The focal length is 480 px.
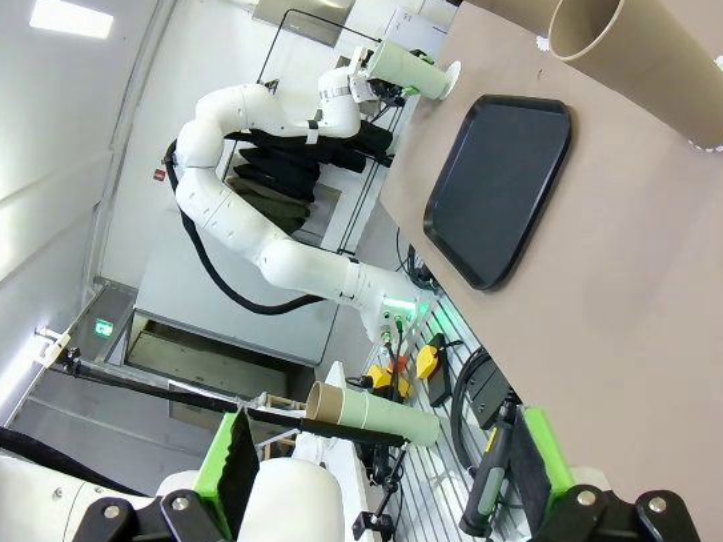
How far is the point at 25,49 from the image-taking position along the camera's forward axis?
7.087 ft

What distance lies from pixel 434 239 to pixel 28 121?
117.14 inches

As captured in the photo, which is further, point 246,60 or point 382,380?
point 246,60

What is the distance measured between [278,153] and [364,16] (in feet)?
4.859

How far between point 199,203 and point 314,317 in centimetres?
378.7

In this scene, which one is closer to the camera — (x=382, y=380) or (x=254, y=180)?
(x=382, y=380)

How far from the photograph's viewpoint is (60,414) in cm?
311.9

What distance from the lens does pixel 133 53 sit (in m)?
3.666

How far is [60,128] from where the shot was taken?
2.934 metres

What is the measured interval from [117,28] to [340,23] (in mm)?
1937

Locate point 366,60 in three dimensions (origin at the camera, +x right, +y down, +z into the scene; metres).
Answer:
(0.011, -0.502, 1.078)

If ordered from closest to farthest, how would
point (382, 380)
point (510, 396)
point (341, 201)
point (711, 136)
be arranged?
1. point (711, 136)
2. point (510, 396)
3. point (382, 380)
4. point (341, 201)

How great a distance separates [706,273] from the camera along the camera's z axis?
301 millimetres

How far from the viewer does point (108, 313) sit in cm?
456.9

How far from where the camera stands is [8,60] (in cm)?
204.2

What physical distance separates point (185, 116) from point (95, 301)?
7.063 feet

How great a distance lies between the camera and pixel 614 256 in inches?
16.01

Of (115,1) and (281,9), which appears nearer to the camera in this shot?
(115,1)

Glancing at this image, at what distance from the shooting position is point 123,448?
314.8 centimetres

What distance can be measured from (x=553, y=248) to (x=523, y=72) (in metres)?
0.336

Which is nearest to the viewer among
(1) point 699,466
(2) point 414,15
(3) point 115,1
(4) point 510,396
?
(1) point 699,466

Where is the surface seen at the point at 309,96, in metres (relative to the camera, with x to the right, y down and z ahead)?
(-0.474, -1.583, 4.176)

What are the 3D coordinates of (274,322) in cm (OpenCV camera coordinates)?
(-85.8, 51.2, 471.2)
